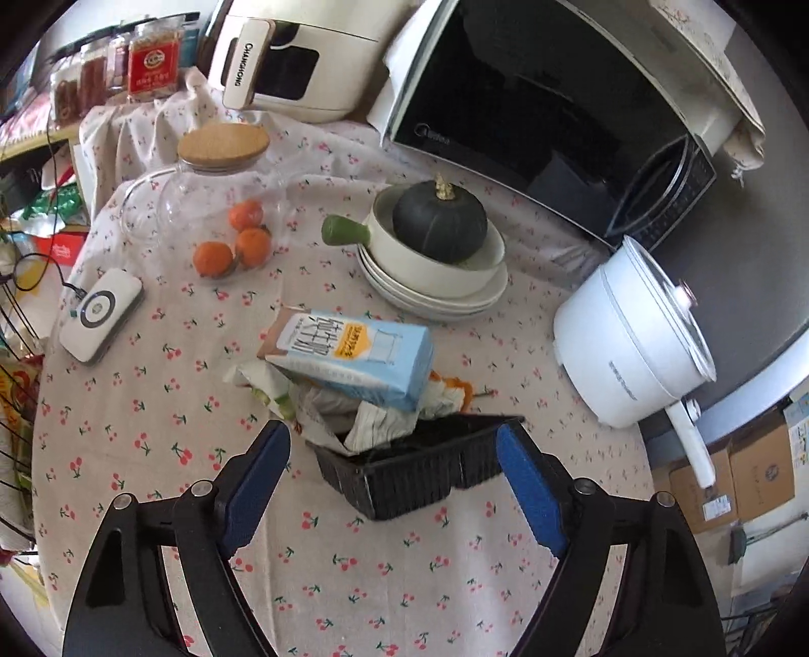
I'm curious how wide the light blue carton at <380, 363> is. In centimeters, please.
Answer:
4.9 cm
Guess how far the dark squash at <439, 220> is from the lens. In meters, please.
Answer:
0.275 m
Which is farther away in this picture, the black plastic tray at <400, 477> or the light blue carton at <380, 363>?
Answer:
the light blue carton
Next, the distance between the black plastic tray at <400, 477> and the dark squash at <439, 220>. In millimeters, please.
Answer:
230 mm
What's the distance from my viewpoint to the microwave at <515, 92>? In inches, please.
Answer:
8.8 in
